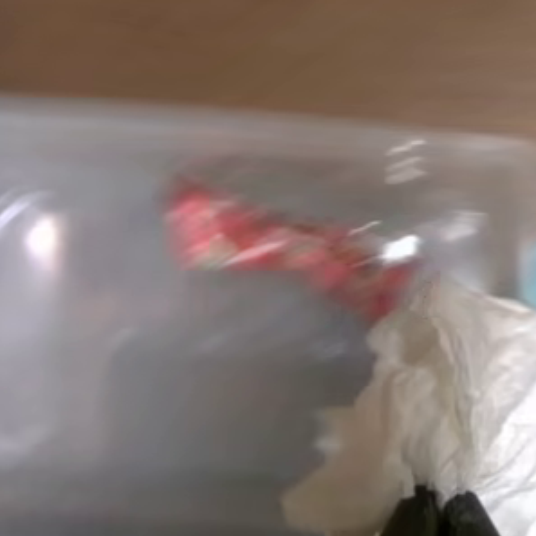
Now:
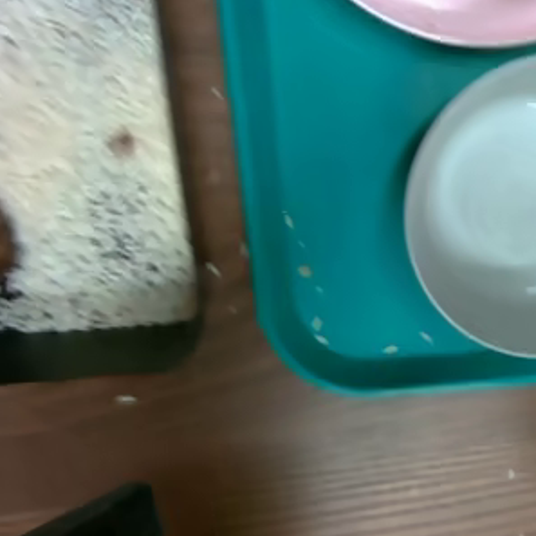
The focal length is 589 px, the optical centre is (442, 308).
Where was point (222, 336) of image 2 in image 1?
out of view
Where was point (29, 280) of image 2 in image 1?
out of view
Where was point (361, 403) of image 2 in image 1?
out of view
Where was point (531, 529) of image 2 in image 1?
out of view
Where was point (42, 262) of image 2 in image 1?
out of view
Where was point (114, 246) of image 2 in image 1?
out of view
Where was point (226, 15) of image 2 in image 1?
out of view
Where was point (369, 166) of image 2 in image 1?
out of view
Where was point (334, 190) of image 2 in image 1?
out of view
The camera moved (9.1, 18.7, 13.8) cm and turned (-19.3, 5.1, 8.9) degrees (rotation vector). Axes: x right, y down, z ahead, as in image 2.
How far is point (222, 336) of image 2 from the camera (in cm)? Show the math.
Same point in image 1: out of view, so can't triangulate
Depth ~ 27.8 cm
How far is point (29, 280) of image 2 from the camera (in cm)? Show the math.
Same point in image 1: out of view, so can't triangulate
Depth ~ 25.4 cm
